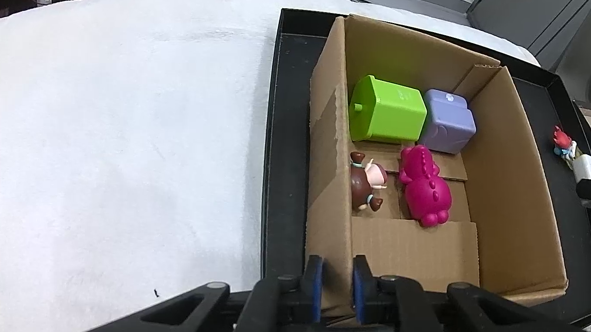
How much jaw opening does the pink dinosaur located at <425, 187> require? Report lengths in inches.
Roughly 1.4 inches

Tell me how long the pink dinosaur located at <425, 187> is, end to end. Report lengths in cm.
Roughly 6.9 centimeters

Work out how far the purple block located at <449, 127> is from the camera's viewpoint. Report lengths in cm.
Roughly 26.7 centimeters

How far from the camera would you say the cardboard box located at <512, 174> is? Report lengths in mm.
Roughly 240 millimeters

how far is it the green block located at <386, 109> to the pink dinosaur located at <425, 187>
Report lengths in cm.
Roughly 6.8 centimeters

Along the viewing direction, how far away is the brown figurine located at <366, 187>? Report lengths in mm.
Roughly 240 millimeters

